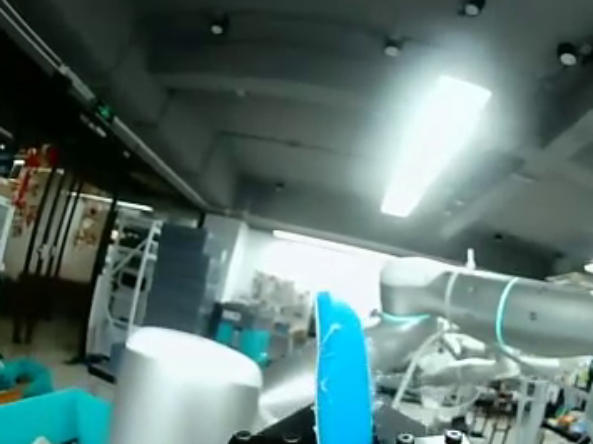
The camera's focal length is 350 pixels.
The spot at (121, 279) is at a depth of 3.79m.
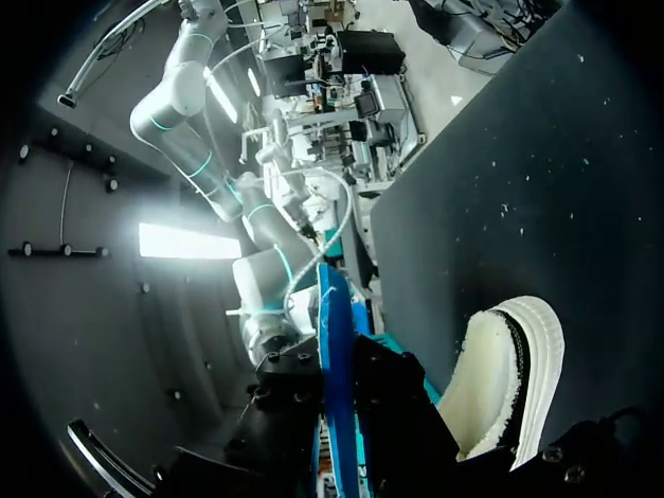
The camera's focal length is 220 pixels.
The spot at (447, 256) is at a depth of 0.25m.
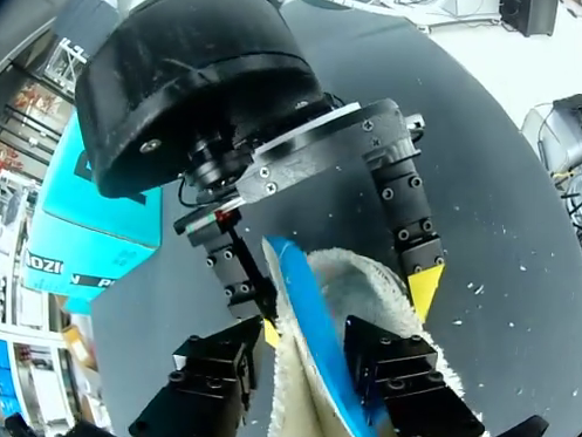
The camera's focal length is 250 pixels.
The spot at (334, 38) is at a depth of 0.25m.
